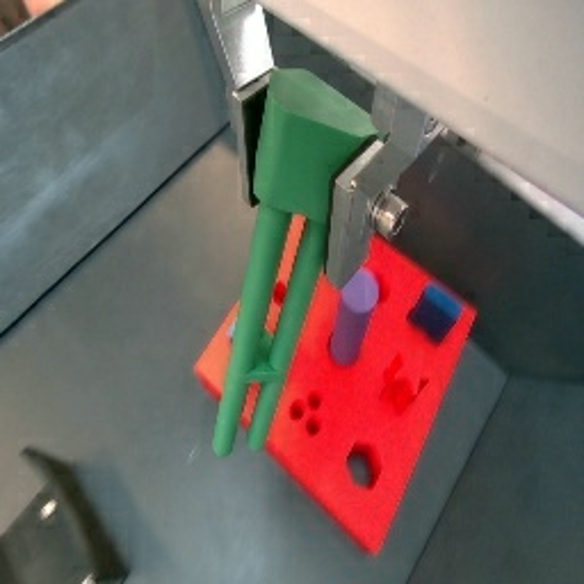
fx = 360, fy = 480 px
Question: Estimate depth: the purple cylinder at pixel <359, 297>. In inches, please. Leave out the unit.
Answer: 12.0

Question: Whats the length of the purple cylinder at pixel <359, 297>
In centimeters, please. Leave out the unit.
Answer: 9.8

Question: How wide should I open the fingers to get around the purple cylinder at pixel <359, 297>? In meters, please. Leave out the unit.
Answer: 0.027

